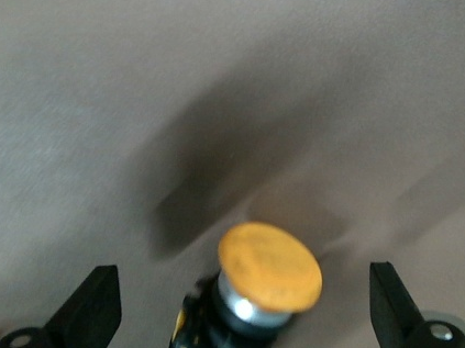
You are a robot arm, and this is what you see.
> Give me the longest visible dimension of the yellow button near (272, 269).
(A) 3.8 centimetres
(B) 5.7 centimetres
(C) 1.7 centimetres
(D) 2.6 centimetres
(A)
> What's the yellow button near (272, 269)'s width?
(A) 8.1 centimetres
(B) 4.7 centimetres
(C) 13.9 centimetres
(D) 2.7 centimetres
(D)
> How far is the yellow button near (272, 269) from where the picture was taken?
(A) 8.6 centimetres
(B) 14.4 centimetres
(B)
